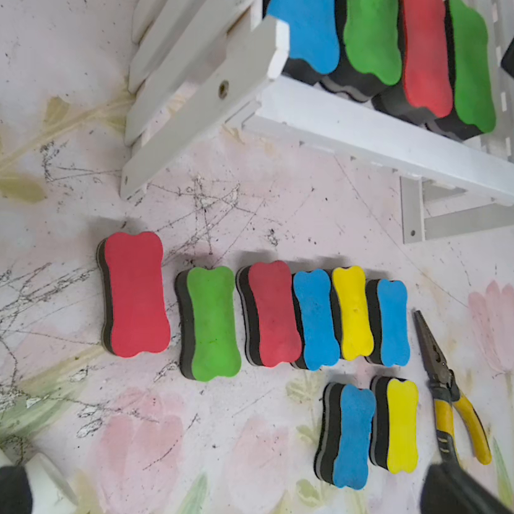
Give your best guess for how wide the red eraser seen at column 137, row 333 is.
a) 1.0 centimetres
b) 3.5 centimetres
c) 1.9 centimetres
b) 3.5 centimetres
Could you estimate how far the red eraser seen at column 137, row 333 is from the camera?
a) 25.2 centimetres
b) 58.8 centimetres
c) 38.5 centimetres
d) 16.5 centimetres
a) 25.2 centimetres
